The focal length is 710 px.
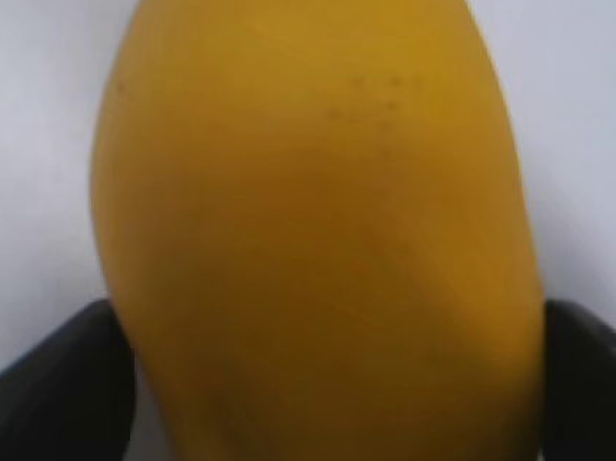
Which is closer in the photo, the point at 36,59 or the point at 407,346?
the point at 407,346

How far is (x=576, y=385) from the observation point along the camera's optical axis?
10.4cm

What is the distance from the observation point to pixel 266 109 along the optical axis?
0.293ft

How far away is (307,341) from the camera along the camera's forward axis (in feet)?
0.304

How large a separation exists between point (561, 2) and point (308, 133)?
82mm

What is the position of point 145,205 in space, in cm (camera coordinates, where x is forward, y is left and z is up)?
(9.7, 2.2, 0.3)

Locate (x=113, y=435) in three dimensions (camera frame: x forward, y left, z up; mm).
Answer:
(115, 30, -31)

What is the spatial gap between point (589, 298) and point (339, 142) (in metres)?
0.084

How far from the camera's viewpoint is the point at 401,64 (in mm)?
91

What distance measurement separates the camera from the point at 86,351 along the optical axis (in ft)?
0.335

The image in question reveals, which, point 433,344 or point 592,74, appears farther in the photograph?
point 592,74

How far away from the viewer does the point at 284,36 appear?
0.295 feet

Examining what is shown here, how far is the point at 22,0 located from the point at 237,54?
0.061 m

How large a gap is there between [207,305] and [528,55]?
0.288 ft

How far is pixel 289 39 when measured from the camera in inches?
3.53

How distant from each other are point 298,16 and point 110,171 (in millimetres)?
35

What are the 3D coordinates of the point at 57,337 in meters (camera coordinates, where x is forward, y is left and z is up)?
(0.105, 0.036, -0.015)

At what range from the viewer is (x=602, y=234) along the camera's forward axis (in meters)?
0.147

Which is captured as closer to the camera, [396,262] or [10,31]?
[396,262]

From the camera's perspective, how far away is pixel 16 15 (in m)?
0.129
